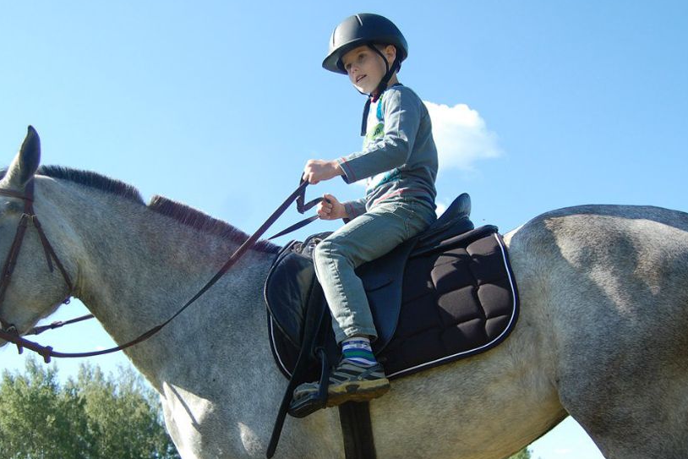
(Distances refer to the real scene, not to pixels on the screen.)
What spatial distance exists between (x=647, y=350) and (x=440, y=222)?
4.08 feet

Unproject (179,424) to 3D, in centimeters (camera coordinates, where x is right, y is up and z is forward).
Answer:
(-88, -105, 354)

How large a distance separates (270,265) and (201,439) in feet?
3.66

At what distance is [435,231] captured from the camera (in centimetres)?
370

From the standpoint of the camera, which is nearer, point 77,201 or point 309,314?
point 309,314

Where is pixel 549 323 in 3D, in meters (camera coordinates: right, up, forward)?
(0.97, -0.45, 3.21)

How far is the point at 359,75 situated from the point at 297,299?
57.7 inches

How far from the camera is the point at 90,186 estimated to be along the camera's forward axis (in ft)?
13.8

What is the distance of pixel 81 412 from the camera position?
49.5 metres

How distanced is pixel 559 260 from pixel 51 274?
2.73 m

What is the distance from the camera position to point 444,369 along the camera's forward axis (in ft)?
10.7

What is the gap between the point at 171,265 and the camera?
3.98 metres

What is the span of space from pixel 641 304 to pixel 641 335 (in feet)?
0.47

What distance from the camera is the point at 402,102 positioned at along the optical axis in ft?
12.2

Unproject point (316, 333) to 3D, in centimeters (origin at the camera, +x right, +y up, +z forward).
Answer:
(-14, -52, 336)

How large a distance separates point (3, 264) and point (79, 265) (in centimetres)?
40

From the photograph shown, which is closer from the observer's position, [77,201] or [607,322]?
[607,322]

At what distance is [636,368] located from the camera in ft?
9.89

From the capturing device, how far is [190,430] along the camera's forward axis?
11.2ft

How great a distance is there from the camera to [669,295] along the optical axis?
3.11 metres

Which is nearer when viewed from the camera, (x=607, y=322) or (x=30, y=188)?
(x=607, y=322)
